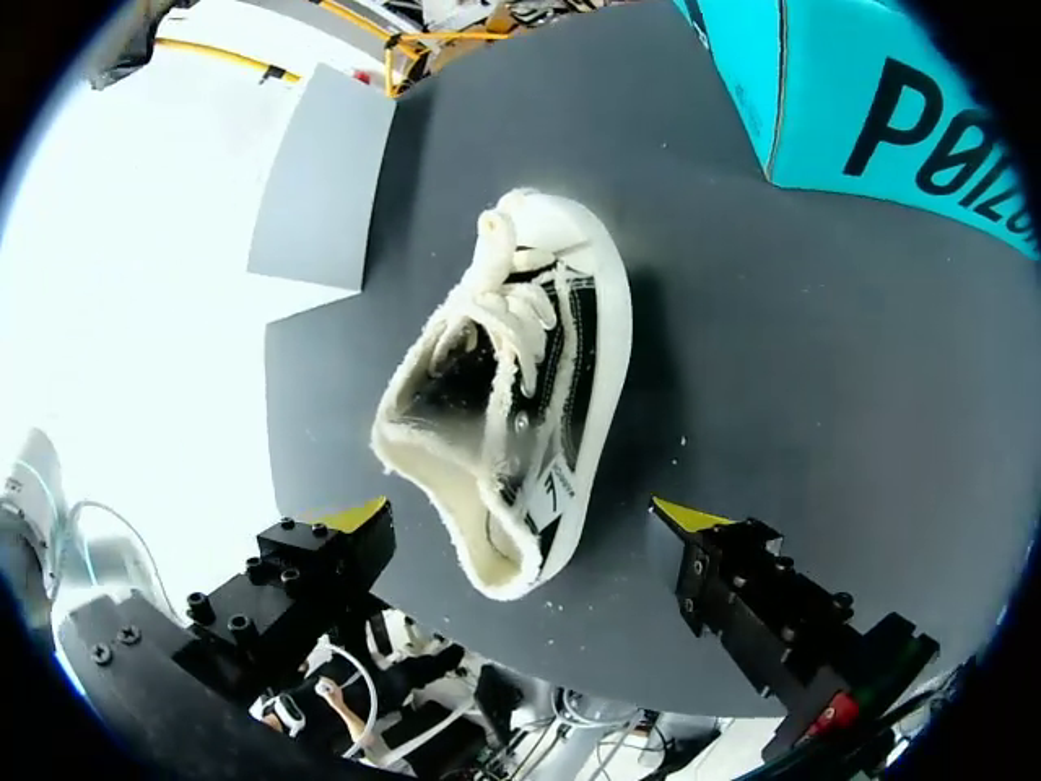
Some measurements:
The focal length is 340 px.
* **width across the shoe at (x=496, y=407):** 12.0 cm
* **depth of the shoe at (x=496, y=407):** 14.0 cm
